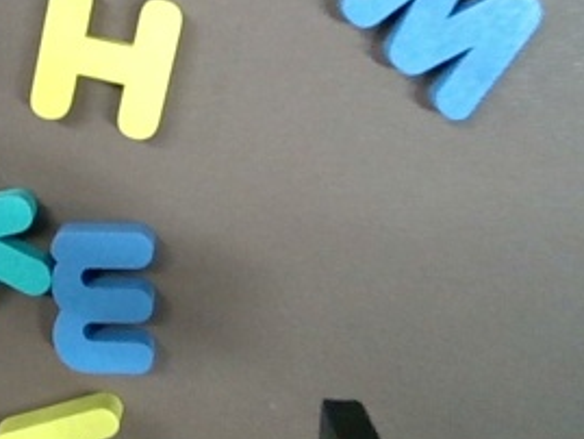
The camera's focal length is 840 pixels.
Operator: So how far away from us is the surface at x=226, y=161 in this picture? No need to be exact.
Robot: 20 cm.
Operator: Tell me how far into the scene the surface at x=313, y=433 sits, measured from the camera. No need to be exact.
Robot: 22 cm.
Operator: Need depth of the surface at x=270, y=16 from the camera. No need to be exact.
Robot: 19 cm.
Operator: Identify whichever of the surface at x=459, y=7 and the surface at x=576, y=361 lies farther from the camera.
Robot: The surface at x=576, y=361.
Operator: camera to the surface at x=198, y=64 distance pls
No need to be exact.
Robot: 19 cm.
